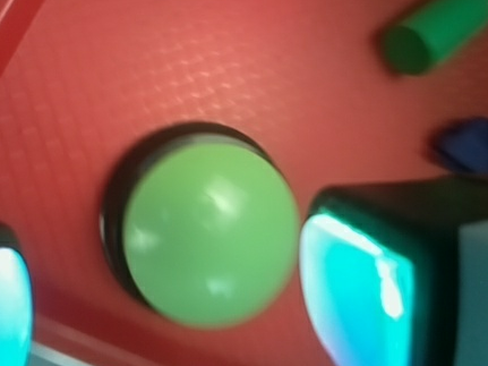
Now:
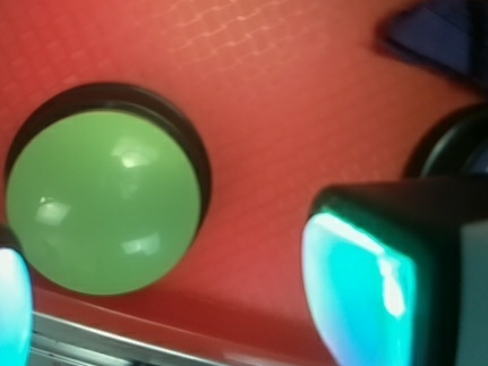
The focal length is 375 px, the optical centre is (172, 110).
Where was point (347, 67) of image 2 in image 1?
[401, 169]
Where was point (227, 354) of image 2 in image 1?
out of view
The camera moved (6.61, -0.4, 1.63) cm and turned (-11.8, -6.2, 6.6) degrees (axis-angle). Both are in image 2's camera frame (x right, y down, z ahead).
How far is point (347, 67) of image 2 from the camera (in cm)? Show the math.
Same point in image 1: (401, 169)
Lens distortion: too large to triangulate
Depth by eye ≈ 16.6 cm
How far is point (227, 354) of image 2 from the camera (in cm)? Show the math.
Same point in image 1: out of view, so can't triangulate
Depth by eye ≈ 16.2 cm
